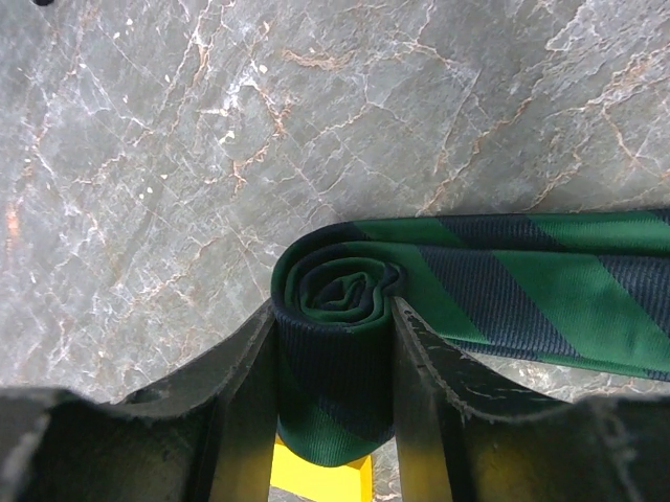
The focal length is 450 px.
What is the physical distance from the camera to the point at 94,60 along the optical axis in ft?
0.737

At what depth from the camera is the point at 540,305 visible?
142mm

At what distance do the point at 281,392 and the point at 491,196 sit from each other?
93 millimetres

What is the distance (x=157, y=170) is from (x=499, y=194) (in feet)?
0.527

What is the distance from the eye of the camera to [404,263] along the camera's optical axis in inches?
6.34

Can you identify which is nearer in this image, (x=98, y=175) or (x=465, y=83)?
(x=465, y=83)

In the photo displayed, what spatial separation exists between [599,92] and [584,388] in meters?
0.096

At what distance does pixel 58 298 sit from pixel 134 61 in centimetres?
16.5

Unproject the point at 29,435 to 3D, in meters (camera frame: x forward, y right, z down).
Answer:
(0.032, -0.022, 0.013)

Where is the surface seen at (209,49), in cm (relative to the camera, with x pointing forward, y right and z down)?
(19.1, -5.3, -8.5)

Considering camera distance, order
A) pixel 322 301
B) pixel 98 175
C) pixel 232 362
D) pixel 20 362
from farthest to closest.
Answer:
pixel 20 362 > pixel 98 175 > pixel 322 301 > pixel 232 362

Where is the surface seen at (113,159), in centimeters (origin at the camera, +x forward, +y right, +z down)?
(23.5, -11.5, -4.7)

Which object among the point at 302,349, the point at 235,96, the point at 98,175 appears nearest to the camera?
the point at 302,349

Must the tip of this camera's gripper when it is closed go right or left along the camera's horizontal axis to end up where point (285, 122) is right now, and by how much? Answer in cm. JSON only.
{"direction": "left", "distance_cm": 2.0}

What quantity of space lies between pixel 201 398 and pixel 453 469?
0.040m

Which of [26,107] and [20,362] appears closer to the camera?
[26,107]

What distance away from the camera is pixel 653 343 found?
5.05 inches

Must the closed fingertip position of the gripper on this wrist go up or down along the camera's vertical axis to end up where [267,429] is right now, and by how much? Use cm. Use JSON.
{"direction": "down", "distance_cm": 2.4}

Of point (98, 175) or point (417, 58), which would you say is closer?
point (417, 58)

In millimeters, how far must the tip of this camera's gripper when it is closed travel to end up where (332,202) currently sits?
50

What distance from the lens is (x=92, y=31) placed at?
0.725 feet

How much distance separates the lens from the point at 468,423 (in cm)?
5.7

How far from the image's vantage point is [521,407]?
0.065m

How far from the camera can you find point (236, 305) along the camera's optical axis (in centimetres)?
21.9

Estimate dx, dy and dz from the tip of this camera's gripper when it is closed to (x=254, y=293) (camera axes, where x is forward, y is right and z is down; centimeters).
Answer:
(6.2, -3.8, 0.1)

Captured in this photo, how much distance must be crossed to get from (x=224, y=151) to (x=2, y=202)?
0.630 feet

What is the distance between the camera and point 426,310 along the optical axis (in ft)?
0.524
